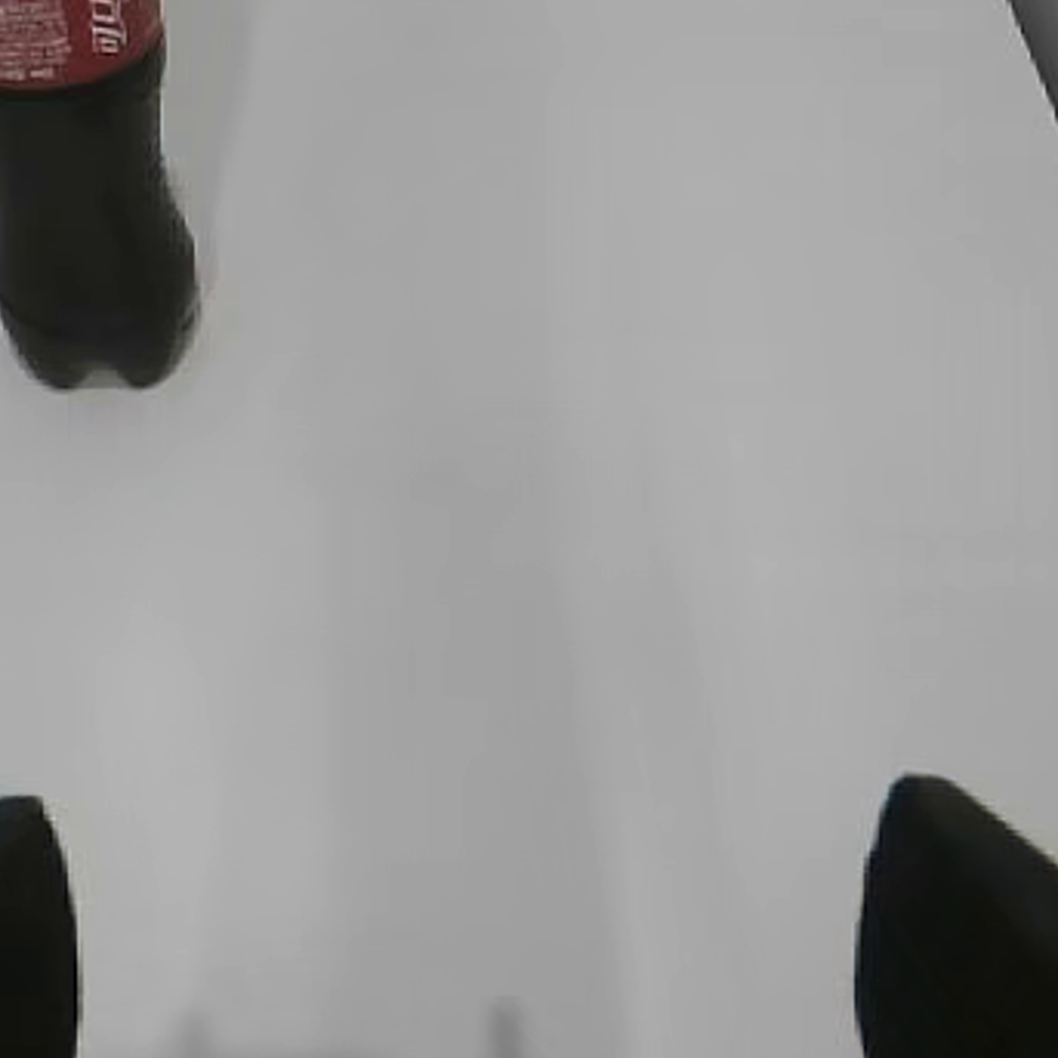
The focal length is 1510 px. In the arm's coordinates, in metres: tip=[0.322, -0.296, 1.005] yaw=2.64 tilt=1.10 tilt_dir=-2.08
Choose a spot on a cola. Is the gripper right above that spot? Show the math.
Cola: pixel (72, 128)
Spot straight below the gripper: below the picture
Error right in the picture: about -0.095 m
Error up in the picture: about 0.277 m
Picture right, in the arm's axes = (cos(yaw), sin(yaw)) = (cos(2.64), sin(2.64)) = (-0.877, 0.481)
Picture up, in the arm's axes = (-sin(yaw), cos(yaw)) = (-0.481, -0.877)
Move = error right * picture right + error up * picture up = -0.095 * (-0.877, 0.481) + 0.277 * (-0.481, -0.877) = (-0.050, -0.289) m
New position = tip + move = (0.322, -0.296) + (-0.050, -0.289) = (0.272, -0.585) m
Distance to move = sqrt((-0.050)^2 + (-0.289)^2) = 0.293 m
Lined up (within 0.02 m)? 0.293 >= 0.02, so no
